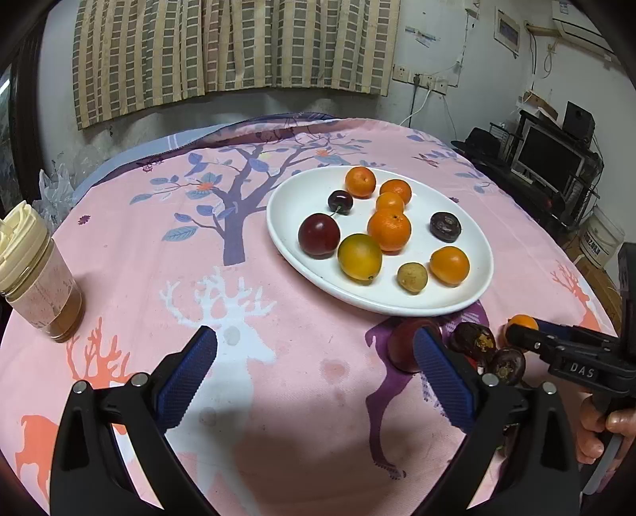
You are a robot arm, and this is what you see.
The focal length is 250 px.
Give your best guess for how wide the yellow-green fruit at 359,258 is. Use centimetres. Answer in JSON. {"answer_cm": 4.1}
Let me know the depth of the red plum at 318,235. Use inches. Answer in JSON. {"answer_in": 8.4}
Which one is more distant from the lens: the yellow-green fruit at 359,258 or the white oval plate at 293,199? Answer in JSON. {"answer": "white oval plate"}
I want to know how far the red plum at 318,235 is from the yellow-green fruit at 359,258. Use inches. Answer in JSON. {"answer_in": 1.7}
